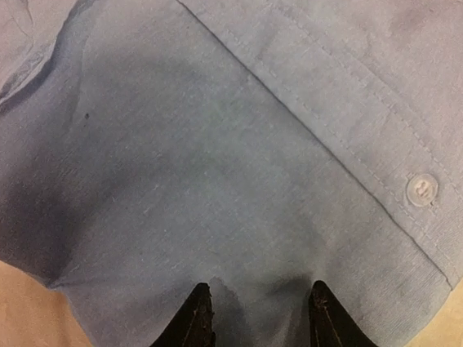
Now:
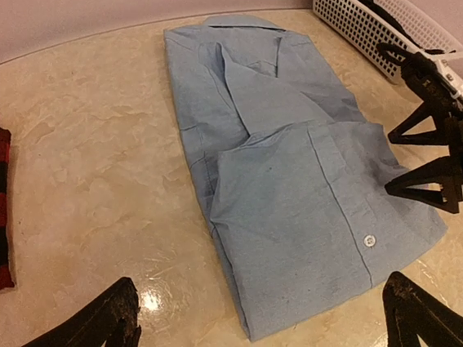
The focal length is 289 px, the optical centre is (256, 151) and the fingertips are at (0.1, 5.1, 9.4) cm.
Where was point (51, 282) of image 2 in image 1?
out of view
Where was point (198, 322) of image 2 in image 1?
out of view
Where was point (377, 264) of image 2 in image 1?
[454, 243]
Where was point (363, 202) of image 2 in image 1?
[371, 87]
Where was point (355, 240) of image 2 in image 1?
[383, 204]
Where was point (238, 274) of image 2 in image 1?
out of view
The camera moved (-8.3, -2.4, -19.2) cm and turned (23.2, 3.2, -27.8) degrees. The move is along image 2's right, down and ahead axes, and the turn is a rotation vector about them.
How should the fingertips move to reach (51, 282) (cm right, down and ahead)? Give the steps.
Same point in image 1: out of view, so can't triangulate
Depth by eye: about 19.7 cm
Right of the camera: about -18.7 cm
Down from the camera: about 11.9 cm
Offset = (right, down, depth) - fingertips = (-18.7, 11.9, 19.7) - (0.1, 5.1, 9.4) = (-18.8, 6.8, 10.3) cm
Between the fingers? no
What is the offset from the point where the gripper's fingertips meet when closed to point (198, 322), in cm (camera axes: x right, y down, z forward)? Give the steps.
Same point in image 1: out of view, so can't triangulate
Depth by eye: about 21.5 cm
Right of the camera: about -5.0 cm
Down from the camera: about 14.6 cm
Offset = (right, down, depth) - fingertips = (-5.0, 14.6, 21.5) - (0.1, 5.1, 9.4) = (-5.1, 9.5, 12.1) cm
Between the fingers? no
